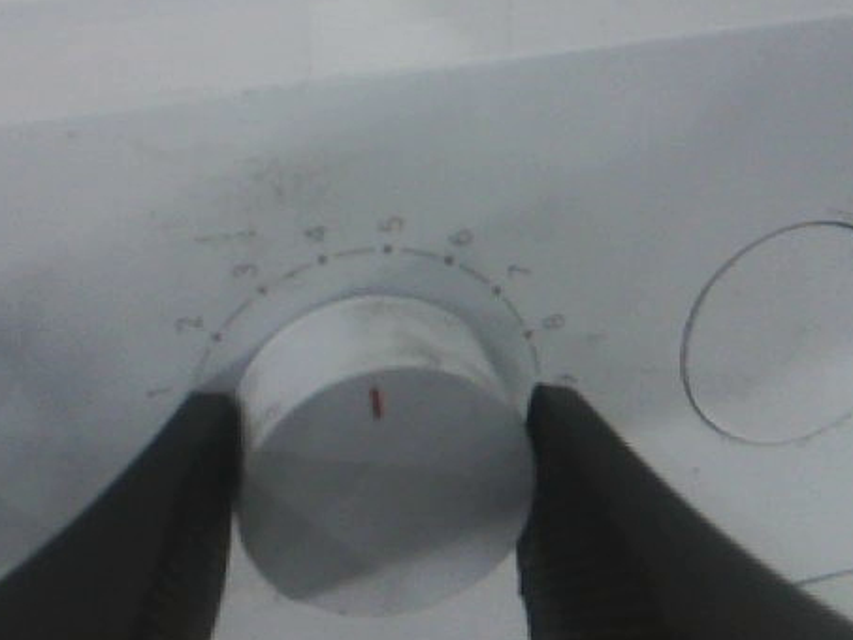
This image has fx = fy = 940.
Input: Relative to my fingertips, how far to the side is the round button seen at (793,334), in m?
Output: right by 0.061
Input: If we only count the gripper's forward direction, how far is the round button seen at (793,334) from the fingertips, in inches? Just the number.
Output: 0.7
